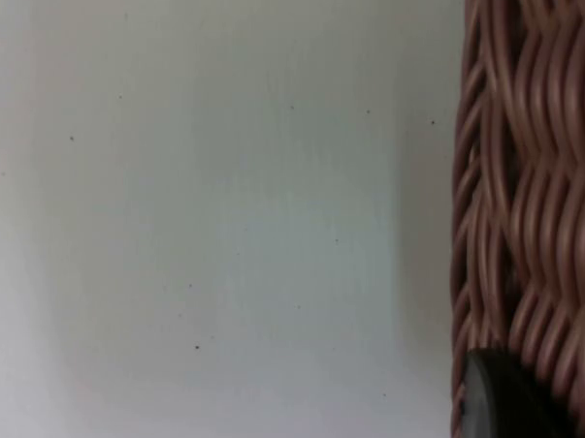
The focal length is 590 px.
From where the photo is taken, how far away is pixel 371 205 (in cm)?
25.7

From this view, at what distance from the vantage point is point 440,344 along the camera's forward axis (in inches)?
11.31

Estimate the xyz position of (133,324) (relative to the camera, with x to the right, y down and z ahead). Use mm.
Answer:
(-60, 40, 227)

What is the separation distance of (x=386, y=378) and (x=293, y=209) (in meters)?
0.097

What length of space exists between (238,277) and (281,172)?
0.046m

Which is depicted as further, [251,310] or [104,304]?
[251,310]

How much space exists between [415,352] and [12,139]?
0.637ft

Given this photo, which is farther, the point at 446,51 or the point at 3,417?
the point at 446,51

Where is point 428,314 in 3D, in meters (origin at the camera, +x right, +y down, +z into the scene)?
(0.064, 0.045, 0.281)

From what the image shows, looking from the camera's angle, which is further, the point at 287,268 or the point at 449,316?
the point at 449,316

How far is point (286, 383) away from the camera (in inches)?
10.16

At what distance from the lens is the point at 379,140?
253mm

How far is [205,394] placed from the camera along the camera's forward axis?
0.800 ft

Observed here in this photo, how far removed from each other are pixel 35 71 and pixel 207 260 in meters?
0.089

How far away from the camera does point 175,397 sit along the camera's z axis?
239mm

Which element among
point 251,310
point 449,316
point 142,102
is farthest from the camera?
point 449,316

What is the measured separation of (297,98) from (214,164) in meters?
0.042

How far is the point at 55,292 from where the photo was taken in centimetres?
21.4

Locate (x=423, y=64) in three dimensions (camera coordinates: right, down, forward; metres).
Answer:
(0.055, -0.065, 0.253)

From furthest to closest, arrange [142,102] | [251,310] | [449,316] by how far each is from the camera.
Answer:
[449,316]
[251,310]
[142,102]

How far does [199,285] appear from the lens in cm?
23.4

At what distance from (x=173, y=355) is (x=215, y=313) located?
2.3 cm

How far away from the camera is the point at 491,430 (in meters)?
0.108
